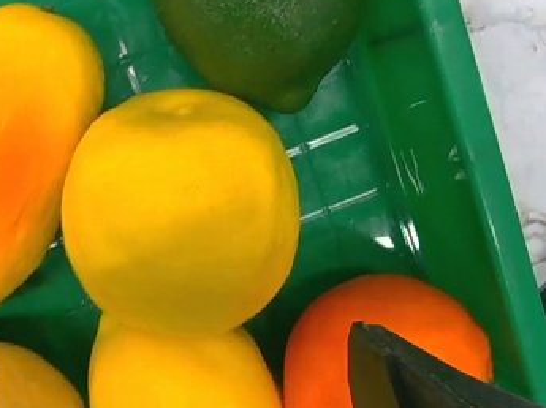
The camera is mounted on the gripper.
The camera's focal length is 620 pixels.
If every pixel's y is replaced by the image height minus y, which side of the orange fruit at (407, 307) does the lemon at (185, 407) land on, left or right?
left
Someone named the side of the lemon that the orange fruit at (407, 307) is on and got it wrong. Which side did they name, right or left?
left
If the camera pans right, will the green tray at (393, 146) drift toward the middle of the frame?
yes
